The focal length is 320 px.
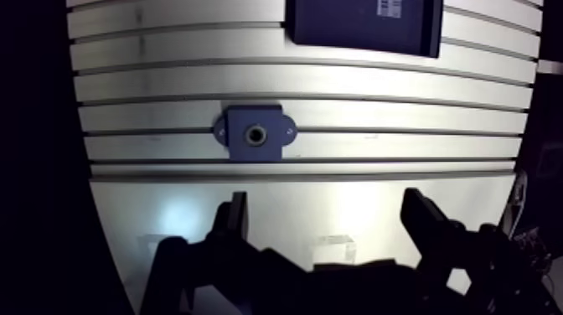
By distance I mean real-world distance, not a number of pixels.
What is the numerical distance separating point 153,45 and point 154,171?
7.76 inches

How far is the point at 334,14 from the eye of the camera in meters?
0.392

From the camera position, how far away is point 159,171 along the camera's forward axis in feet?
1.611

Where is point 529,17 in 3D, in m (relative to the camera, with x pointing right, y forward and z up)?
(0.455, 0.383, 0.252)

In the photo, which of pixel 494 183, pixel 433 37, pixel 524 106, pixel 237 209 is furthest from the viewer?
pixel 494 183

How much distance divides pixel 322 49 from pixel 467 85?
9.88 inches

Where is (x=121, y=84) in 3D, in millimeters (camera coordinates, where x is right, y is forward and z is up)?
(-216, 428, 113)

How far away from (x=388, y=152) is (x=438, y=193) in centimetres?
13.4

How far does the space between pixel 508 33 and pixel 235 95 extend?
1.547 feet

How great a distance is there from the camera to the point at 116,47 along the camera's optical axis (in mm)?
404

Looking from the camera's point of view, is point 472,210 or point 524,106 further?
point 472,210

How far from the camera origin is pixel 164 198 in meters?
0.496

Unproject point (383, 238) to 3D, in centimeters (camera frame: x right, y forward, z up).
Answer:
(20.8, 54.9, -14.1)

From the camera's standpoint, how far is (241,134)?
1.457 feet

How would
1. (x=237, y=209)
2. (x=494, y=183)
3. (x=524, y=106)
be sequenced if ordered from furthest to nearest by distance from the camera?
(x=494, y=183), (x=524, y=106), (x=237, y=209)

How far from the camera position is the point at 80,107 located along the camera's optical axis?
438mm

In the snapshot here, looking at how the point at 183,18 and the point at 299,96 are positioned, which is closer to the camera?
the point at 183,18

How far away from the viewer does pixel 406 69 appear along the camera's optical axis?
1.429ft

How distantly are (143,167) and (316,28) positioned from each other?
33.5 cm

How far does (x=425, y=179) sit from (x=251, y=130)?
11.91 inches

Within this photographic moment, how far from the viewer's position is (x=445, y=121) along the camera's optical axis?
466 millimetres

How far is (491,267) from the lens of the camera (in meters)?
0.113

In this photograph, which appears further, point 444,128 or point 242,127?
point 444,128
